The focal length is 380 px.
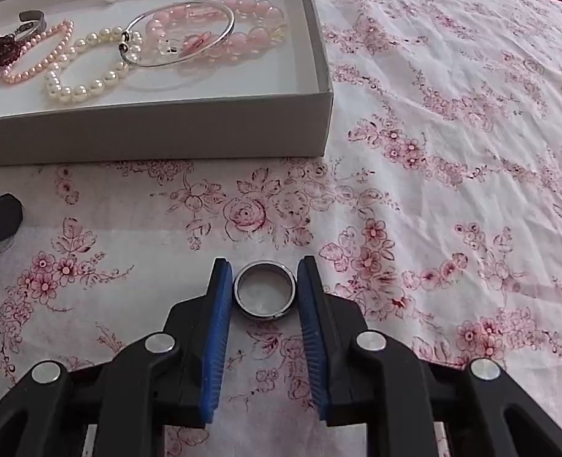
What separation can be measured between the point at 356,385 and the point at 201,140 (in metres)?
0.110

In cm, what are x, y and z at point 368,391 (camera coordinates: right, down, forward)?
(1.7, 3.3, 7.0)

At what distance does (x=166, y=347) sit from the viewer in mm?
75

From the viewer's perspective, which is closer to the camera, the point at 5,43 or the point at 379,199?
the point at 379,199

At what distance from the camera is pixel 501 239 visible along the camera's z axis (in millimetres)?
139

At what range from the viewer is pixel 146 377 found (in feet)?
0.219

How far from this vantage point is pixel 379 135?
169mm

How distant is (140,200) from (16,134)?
67mm

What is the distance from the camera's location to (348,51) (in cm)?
20.5

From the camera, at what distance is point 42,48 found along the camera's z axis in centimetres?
21.2

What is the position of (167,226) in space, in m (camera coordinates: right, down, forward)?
(-0.044, 0.000, 0.141)

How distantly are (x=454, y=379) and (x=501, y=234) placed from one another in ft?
0.302

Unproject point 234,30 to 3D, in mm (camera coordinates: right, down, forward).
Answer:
(-28, -121, 210)

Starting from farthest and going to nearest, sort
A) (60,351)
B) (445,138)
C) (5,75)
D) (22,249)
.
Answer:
(5,75) → (445,138) → (22,249) → (60,351)

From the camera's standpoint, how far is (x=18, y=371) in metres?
0.106

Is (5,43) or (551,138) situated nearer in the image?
(551,138)

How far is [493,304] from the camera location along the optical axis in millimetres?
124

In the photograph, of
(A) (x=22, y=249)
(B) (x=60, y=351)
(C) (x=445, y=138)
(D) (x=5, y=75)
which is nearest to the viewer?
(B) (x=60, y=351)

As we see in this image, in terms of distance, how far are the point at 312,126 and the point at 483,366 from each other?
0.348 feet

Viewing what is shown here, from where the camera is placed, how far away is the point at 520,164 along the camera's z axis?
0.528 feet

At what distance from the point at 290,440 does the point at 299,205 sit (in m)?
0.086

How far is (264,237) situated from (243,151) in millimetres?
38

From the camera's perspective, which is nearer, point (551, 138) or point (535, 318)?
point (535, 318)
